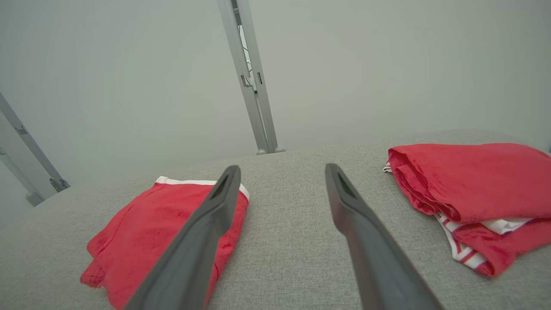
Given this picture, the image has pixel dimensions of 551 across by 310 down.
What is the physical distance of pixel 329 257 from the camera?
0.705 ft

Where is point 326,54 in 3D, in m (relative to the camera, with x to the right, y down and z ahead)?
(0.144, -0.287, 0.606)

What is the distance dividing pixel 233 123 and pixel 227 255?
0.569 m

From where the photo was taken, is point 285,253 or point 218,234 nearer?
point 218,234

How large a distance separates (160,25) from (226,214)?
2.419 ft

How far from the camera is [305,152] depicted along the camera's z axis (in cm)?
43.6

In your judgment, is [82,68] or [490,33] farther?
[82,68]

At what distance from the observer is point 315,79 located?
2.108 ft

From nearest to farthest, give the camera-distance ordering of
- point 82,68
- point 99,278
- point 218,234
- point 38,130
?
point 218,234 → point 99,278 → point 82,68 → point 38,130

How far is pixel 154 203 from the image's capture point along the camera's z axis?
25.6 cm

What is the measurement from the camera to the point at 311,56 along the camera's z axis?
61.3cm

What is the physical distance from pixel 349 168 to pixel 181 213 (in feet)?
0.834

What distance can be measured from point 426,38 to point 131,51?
874 millimetres

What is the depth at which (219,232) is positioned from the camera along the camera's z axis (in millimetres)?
83

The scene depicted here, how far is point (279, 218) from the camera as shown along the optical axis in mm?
271

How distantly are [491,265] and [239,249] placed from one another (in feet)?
0.775

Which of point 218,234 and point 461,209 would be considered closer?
point 218,234

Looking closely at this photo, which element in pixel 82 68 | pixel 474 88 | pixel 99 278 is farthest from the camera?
pixel 82 68

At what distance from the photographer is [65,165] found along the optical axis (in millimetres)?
920

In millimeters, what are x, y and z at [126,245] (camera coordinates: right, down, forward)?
(-151, 92, 210)

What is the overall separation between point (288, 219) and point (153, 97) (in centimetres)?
69.0

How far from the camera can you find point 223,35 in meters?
0.611

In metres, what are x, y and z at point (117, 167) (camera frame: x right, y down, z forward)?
(-0.674, 0.056, 0.890)
